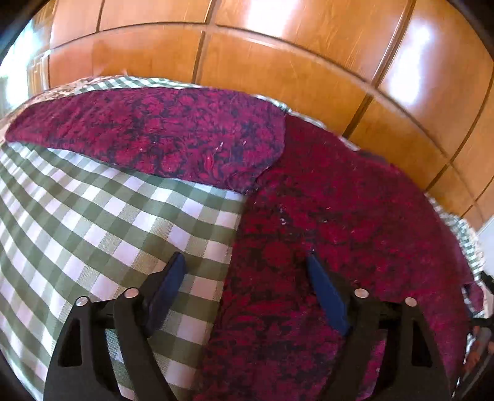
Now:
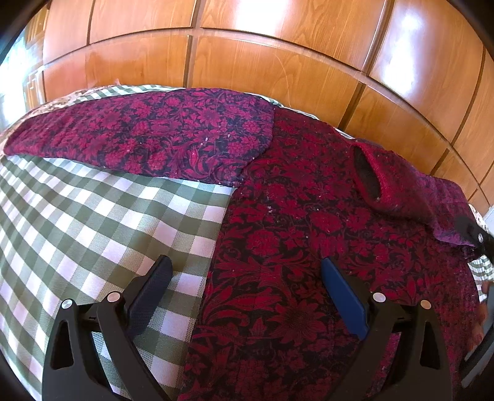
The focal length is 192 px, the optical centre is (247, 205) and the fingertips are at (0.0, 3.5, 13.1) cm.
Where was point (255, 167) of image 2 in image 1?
[269, 177]
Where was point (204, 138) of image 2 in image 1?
[219, 142]
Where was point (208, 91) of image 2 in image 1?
[221, 92]
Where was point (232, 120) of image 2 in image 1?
[246, 125]
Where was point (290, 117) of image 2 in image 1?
[301, 126]
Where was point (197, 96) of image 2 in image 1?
[211, 96]
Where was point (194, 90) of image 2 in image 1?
[207, 90]
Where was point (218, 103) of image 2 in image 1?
[232, 105]
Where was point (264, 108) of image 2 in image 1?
[275, 114]
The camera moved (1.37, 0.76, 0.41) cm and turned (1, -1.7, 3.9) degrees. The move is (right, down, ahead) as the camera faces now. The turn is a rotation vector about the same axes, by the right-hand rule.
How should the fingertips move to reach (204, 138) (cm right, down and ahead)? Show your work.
Match in image 1: (219, 142)
Lens distortion: small
Without the rotation = (219, 142) rotated by (-1, 1.7, -3.9) degrees = (221, 148)
Disparity in x = 221 − 204 = 17 px
Pixels from centre = 221 − 247 = -26 px
Depth = (focal length × move right − pixels from centre × move ahead) / disparity = (192 × 1.37 − (-26) × 0.41) / 17 = (263.04 − (-10.66)) / 17 = 273.7 / 17 = 16.1 cm
Right of the camera ≈ -3.8 cm
Down from the camera ≈ -6.0 cm
From the fingertips = (right, down, depth) − fingertips = (-3.8, -6.0, 16.1) − (0.0, 3.5, 13.1) = (-3.8, -9.5, 3.0) cm
Between the fingers? no
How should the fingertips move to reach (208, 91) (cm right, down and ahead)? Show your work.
Match in image 1: (221, 92)
Lens distortion: too large to triangulate
Depth by eye ≈ 20.5 cm
Right of the camera ≈ -4.9 cm
Down from the camera ≈ -14.2 cm
From the fingertips = (right, down, depth) − fingertips = (-4.9, -14.2, 20.5) − (0.0, 3.5, 13.1) = (-4.9, -17.7, 7.4) cm
Between the fingers? no
